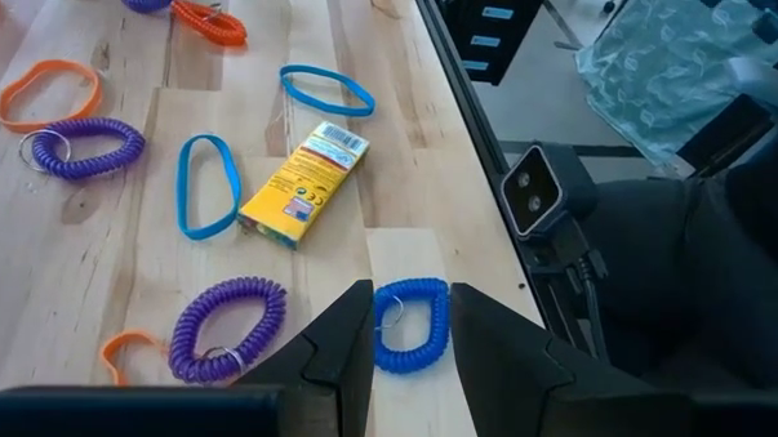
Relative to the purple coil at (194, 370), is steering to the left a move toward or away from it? Toward
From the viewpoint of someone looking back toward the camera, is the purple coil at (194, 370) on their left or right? Right
